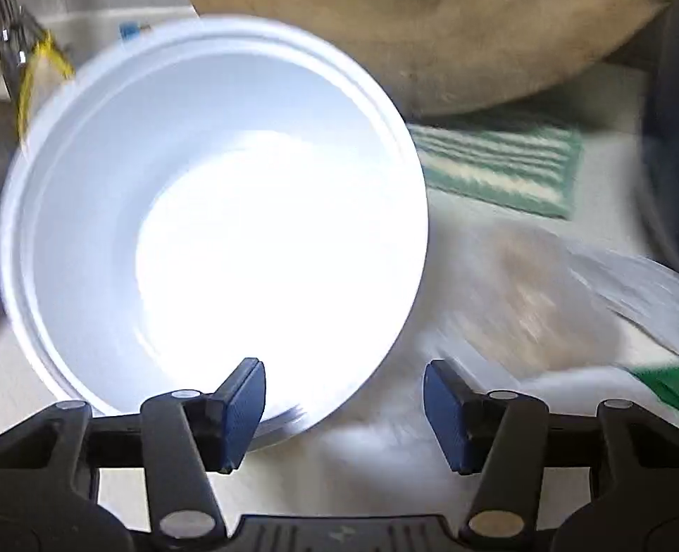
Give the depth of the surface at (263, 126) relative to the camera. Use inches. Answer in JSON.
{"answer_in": 6.3}

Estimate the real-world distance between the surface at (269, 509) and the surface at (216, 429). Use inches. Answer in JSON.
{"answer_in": 4.1}

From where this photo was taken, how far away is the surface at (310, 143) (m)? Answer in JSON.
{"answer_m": 0.157}

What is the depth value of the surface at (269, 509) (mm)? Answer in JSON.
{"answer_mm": 182}

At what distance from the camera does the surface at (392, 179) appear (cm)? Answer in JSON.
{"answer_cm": 14.3}

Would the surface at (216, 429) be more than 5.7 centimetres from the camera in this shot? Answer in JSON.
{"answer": true}

